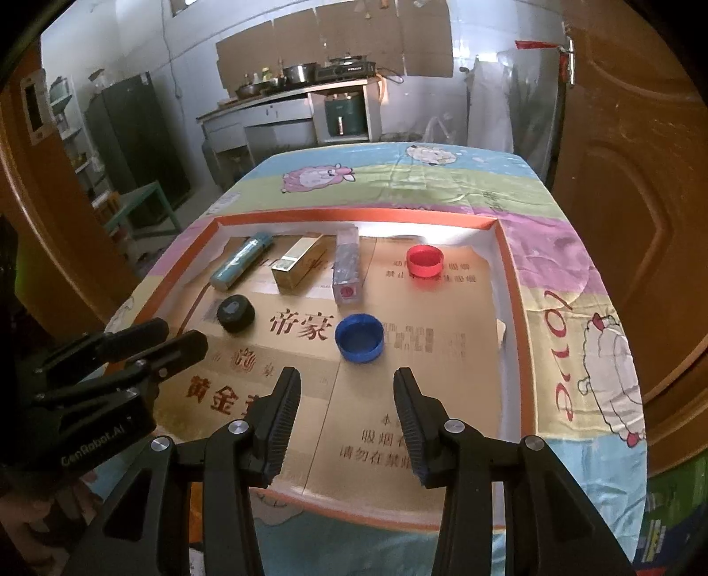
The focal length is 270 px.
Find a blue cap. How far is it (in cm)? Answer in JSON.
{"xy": [359, 332], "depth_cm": 17.3}
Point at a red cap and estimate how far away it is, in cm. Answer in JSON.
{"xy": [424, 258], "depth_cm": 21.5}
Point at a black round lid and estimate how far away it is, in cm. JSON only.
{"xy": [234, 314], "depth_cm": 19.5}
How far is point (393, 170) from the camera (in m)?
0.367
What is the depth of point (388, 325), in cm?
18.5
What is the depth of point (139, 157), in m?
1.628
